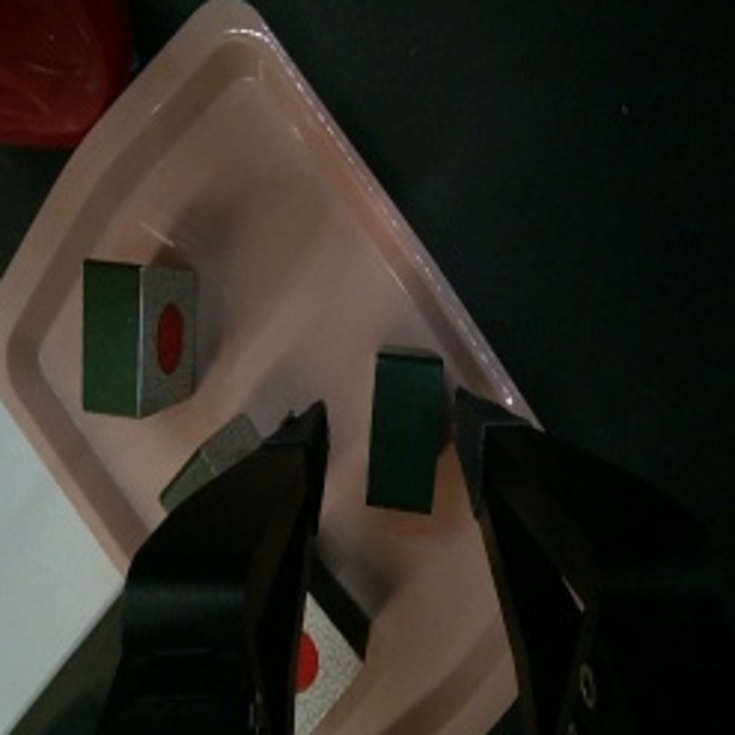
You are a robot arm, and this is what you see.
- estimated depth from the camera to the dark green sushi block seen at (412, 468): 6.1 inches
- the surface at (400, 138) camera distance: 6.8 inches
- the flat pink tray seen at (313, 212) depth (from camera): 6.8 inches
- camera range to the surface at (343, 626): 6.6 inches
